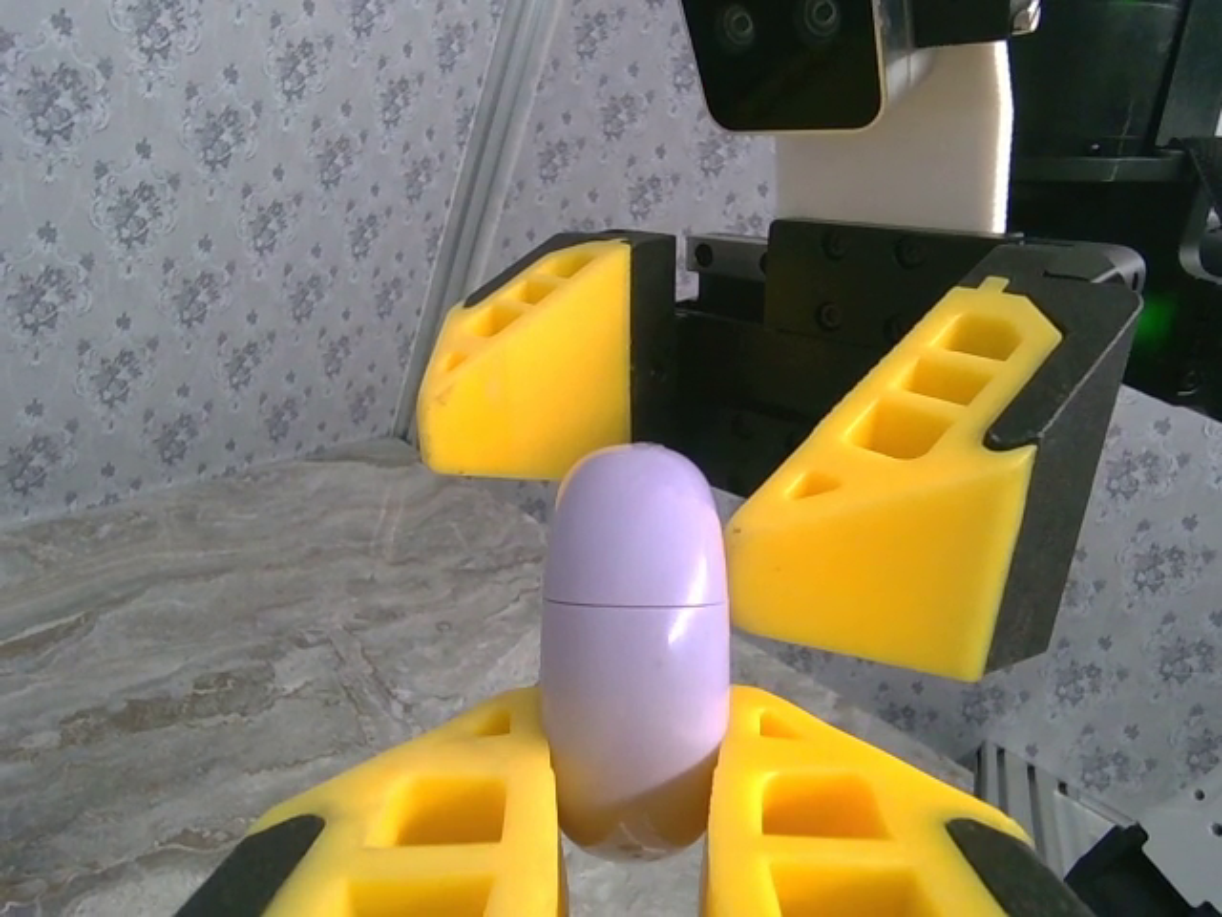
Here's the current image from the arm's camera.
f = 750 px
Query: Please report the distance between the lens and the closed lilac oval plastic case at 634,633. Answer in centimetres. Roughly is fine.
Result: 7 cm, roughly.
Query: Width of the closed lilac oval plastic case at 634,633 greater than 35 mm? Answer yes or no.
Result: No
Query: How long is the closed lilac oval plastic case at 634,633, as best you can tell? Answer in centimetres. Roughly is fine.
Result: Looks like 4 cm.
